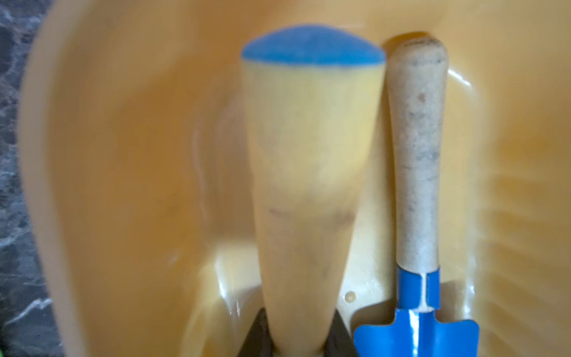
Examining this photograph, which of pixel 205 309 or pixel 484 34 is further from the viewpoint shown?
pixel 205 309

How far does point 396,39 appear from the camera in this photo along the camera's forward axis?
91 millimetres

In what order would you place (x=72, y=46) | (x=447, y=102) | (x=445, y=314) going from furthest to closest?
(x=445, y=314) > (x=447, y=102) > (x=72, y=46)

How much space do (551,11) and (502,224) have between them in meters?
0.077

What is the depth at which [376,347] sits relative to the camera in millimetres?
125

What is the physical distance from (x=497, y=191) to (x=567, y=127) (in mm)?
36

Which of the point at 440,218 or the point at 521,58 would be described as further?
the point at 440,218

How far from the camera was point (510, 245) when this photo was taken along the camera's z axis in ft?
0.331

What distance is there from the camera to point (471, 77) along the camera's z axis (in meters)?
0.098

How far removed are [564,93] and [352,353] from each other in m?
0.096

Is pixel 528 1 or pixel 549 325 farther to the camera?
pixel 549 325

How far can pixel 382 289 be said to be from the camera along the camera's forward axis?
0.126 metres

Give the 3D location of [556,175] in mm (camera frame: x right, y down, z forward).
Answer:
(93, -1, 81)

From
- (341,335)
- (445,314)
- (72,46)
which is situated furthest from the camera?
(445,314)

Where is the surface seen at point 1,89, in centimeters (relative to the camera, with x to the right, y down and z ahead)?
(-12.2, -3.6, 11.4)

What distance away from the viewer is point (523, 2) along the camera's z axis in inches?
2.57

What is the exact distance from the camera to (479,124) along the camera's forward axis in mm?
104

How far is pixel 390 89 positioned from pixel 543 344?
0.360 feet

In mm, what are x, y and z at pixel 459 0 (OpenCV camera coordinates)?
(54, -51, 75)

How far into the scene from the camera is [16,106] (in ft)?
0.377

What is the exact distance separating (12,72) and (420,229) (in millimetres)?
183

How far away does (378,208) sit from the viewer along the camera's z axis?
0.388 ft

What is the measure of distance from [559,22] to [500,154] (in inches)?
2.00
